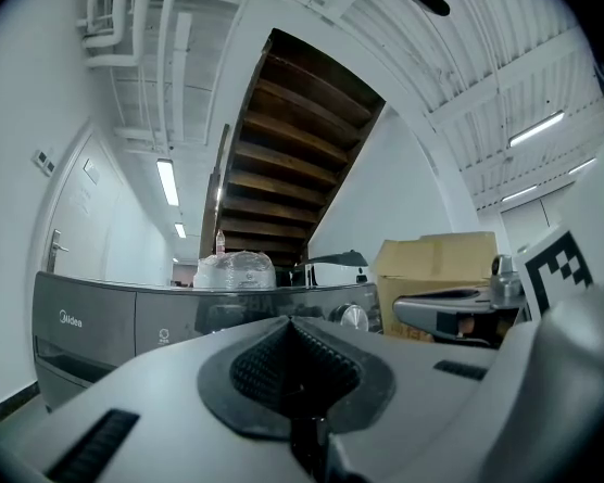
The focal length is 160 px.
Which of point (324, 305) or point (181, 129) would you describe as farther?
point (181, 129)

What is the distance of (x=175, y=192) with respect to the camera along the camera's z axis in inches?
80.06

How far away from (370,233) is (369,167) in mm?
702

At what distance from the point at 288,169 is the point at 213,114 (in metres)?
0.907

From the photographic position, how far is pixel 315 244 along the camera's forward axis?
223.2 centimetres

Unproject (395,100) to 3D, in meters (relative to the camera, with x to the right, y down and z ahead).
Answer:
(0.898, -1.288, 1.127)

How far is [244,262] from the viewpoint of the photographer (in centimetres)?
103.4

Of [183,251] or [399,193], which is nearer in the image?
[399,193]

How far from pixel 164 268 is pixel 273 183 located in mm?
3724

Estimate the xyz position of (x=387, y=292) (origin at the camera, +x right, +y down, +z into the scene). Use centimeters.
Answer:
(41.3, 24.6, 73.7)

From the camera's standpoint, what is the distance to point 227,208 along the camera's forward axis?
1.509 metres

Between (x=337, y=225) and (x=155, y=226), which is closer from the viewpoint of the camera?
(x=337, y=225)

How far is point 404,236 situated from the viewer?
4.261ft

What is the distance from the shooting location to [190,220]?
3.482 meters

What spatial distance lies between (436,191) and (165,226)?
193.18 inches

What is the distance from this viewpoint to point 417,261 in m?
0.668

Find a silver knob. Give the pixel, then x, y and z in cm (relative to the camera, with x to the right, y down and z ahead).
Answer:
(351, 315), at (7.4, 10.9, 22.9)

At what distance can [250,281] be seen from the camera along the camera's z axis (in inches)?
38.86
